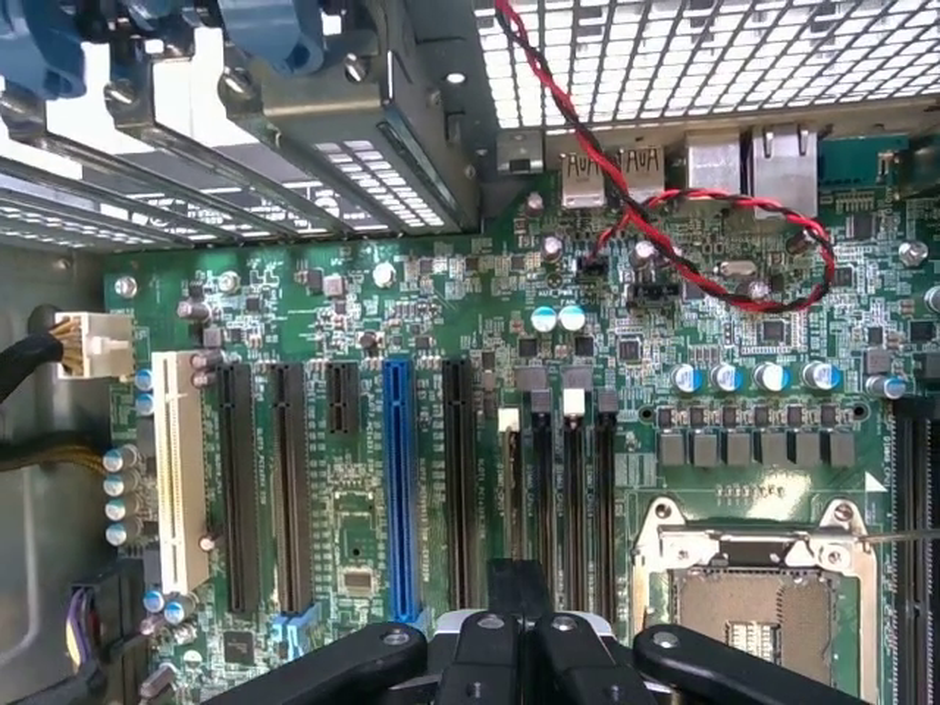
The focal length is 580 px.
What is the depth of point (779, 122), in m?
0.156
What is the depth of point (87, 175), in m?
0.129
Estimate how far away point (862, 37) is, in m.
0.114
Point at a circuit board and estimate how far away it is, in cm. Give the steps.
Location: (363, 334)
Opposite edges: (207, 463), (914, 357)
Size in pixels = √((914 − 207)² + (463 − 357)²) = 715 px
Physical size ≈ 24.5 cm
Depth = focal length × physical size ÷ size in pixels = 580 × 24.5 ÷ 715 = 19.9 cm
